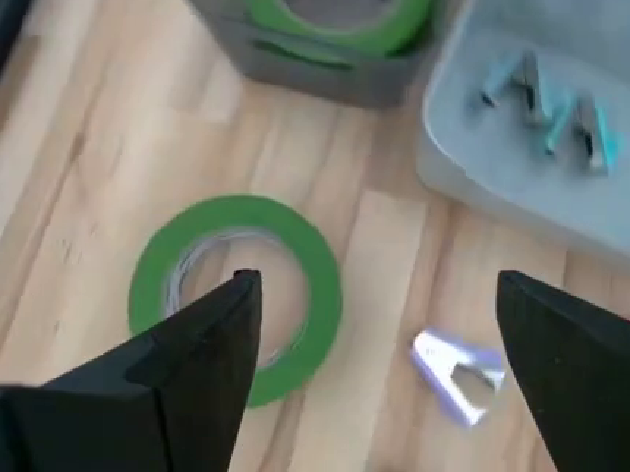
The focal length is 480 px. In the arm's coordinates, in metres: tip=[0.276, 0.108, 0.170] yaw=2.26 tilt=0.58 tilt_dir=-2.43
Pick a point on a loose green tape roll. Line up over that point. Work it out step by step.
Loose green tape roll: at (324, 296)
Going straight down, the gripper lands at: (362, 315)
Offset right in the picture ≈ -0.021 m
Offset up in the picture ≈ 0.009 m
Picture right, in the arm's axes = (cos(yaw), sin(yaw)) = (cos(2.26), sin(2.26)) = (-0.636, 0.772)
Picture up, in the arm's axes = (-sin(yaw), cos(yaw)) = (-0.772, -0.636)
Move = offset right · picture right + offset up · picture up = -0.021 · (-0.636, 0.772) + 0.009 · (-0.772, -0.636) = (0.006, -0.022) m
Goal = tip + move = (0.276, 0.108) + (0.006, -0.022) = (0.282, 0.086) m
Distance to move = √(0.006² + (-0.022)²) = 0.023 m
Already lined up (within 0.02 m)? 0.023 ≥ 0.02, so no
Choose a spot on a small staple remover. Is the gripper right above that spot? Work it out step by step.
Small staple remover: at (438, 355)
Going straight down, the gripper lands at: (362, 315)
Offset right in the picture ≈ 0.043 m
Offset up in the picture ≈ -0.022 m
Picture right, in the arm's axes = (cos(yaw), sin(yaw)) = (cos(2.26), sin(2.26)) = (-0.636, 0.772)
Picture up, in the arm's axes = (-sin(yaw), cos(yaw)) = (-0.772, -0.636)
Move = offset right · picture right + offset up · picture up = 0.043 · (-0.636, 0.772) + (-0.022) · (-0.772, -0.636) = (-0.010, 0.047) m
Goal = tip + move = (0.276, 0.108) + (-0.010, 0.047) = (0.266, 0.155) m
Distance to move = √((-0.010)² + 0.047²) = 0.048 m
Lined up (within 0.02 m)? 0.048 ≥ 0.02, so no
